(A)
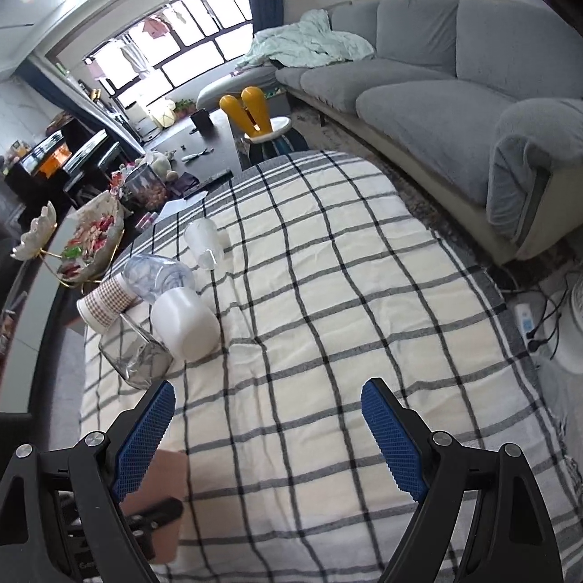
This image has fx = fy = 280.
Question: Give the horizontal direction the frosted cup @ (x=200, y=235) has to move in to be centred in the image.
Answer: right

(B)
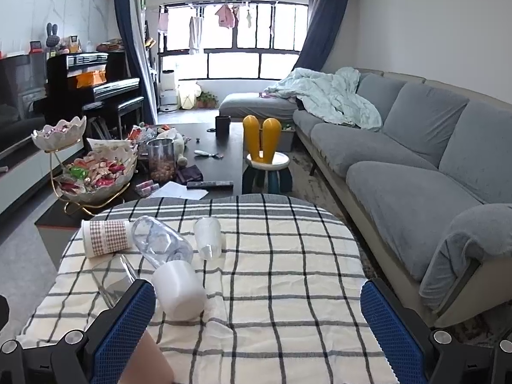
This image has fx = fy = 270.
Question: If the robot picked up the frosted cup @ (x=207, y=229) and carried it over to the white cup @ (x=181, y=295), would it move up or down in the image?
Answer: down

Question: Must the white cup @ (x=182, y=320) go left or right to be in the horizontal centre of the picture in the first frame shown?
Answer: right

